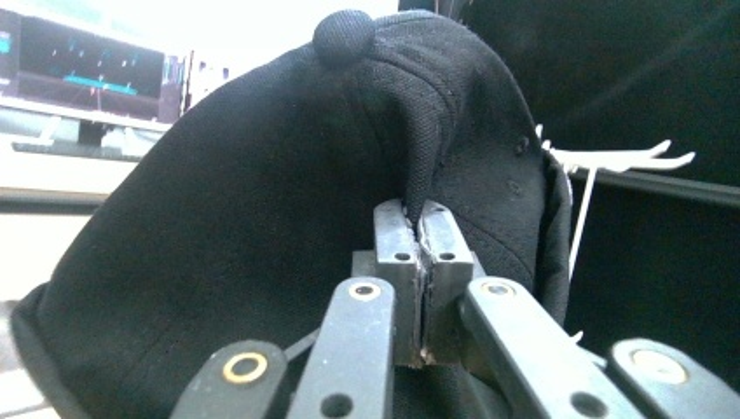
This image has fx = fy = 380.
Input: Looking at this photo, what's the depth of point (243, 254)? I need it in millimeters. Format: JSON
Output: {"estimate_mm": 142}
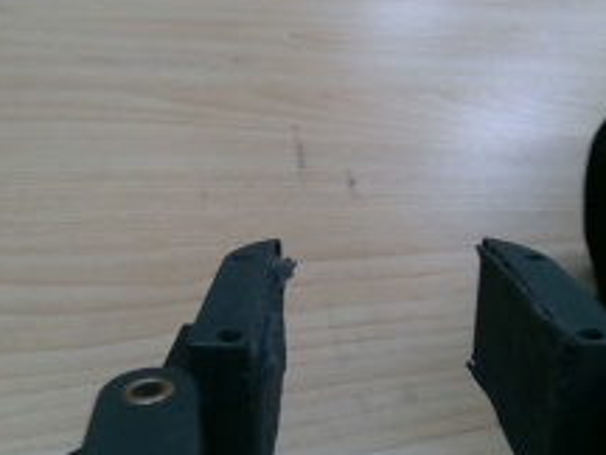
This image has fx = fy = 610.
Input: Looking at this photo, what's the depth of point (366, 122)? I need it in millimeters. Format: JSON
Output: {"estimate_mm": 296}
